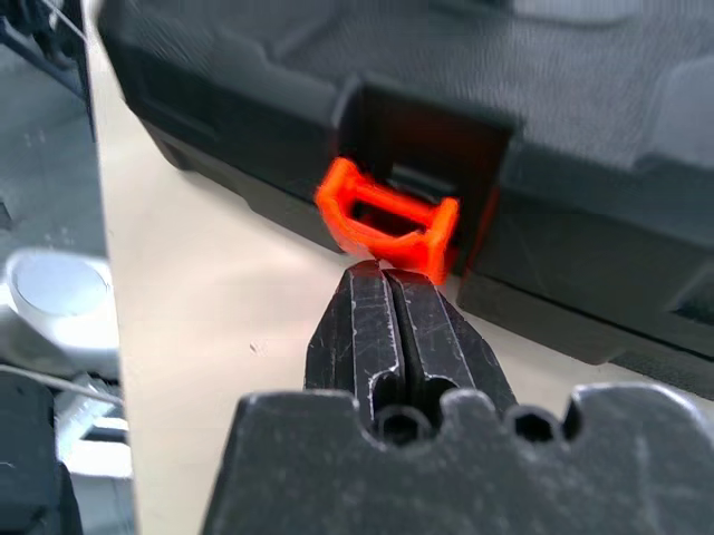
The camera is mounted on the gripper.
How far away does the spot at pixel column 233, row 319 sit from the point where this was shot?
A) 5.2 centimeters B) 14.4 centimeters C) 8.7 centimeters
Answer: B
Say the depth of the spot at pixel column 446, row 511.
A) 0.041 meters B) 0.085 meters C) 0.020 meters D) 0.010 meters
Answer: A
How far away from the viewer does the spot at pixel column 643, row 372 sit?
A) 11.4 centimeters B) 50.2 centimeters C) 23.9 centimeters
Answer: A
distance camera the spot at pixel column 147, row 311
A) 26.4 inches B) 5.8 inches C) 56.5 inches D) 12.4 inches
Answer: B
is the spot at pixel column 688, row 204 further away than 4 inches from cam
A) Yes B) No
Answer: B
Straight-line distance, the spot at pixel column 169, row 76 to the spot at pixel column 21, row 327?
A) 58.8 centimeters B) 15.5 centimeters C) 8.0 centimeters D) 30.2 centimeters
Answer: D
